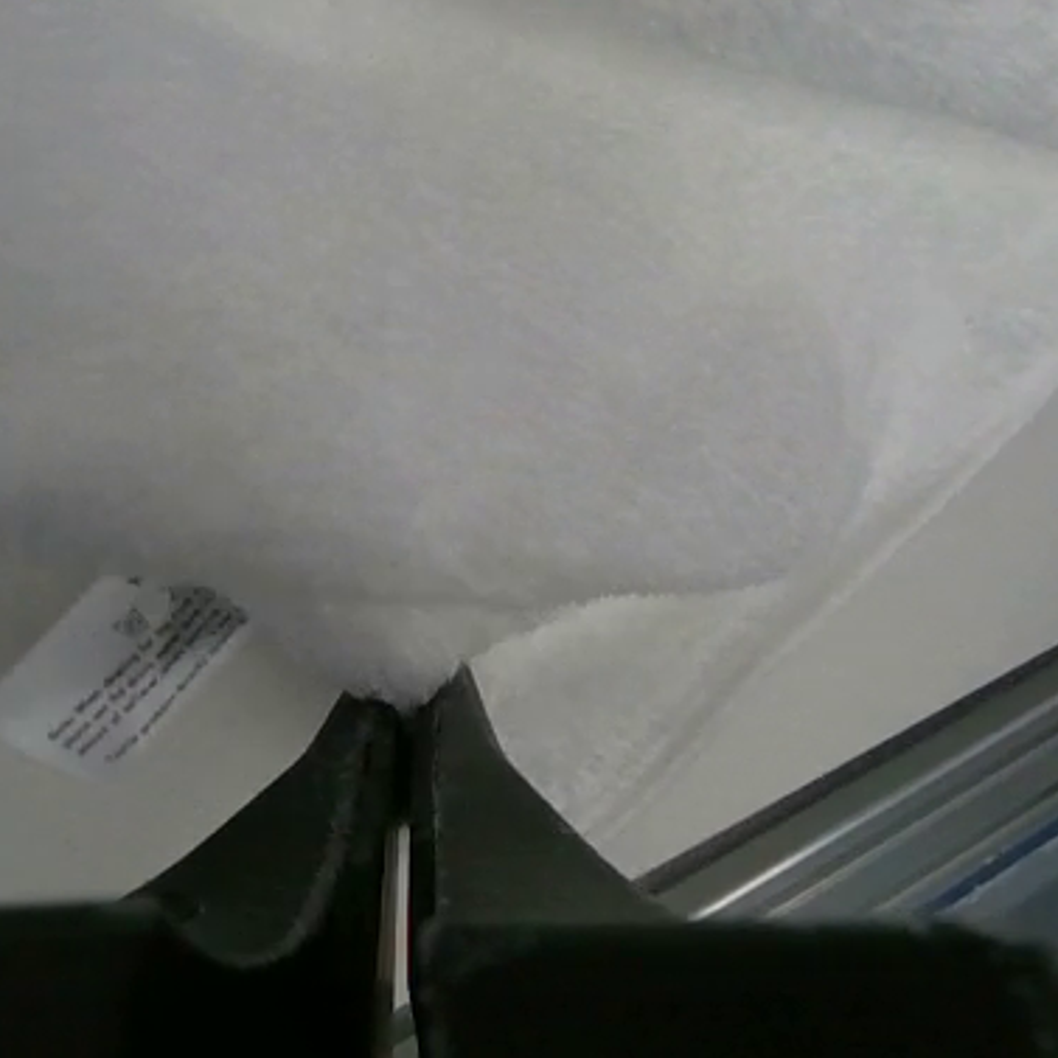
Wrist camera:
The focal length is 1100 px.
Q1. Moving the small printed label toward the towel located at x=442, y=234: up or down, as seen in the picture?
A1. up

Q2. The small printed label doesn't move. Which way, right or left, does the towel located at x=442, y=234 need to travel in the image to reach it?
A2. left

